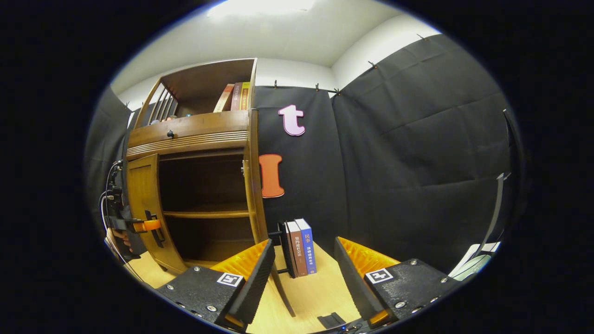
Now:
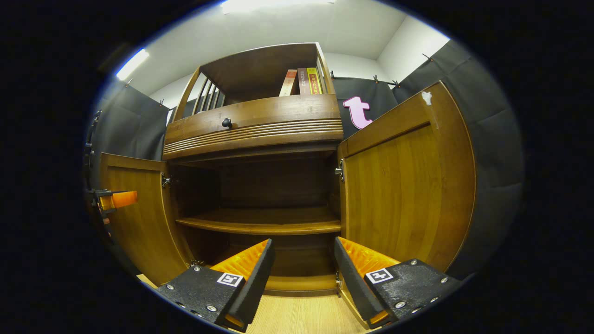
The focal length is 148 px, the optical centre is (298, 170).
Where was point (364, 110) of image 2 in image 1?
[298, 117]
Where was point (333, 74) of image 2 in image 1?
[276, 84]
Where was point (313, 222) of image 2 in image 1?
[233, 210]
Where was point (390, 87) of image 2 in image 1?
[330, 95]
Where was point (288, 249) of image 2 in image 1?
[228, 241]
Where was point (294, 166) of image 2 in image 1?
[227, 167]
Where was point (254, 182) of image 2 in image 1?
[195, 180]
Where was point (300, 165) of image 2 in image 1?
[232, 166]
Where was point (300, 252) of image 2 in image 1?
[238, 243]
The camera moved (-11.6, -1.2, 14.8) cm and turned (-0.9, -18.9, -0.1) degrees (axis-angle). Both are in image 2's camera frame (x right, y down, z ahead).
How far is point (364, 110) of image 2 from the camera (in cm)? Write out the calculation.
Match in image 1: (298, 117)
Lens distortion: too large to triangulate
Estimated depth ~ 91.5 cm
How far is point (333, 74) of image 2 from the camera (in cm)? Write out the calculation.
Match in image 1: (276, 84)
Lens distortion: too large to triangulate
Estimated depth ~ 100.1 cm
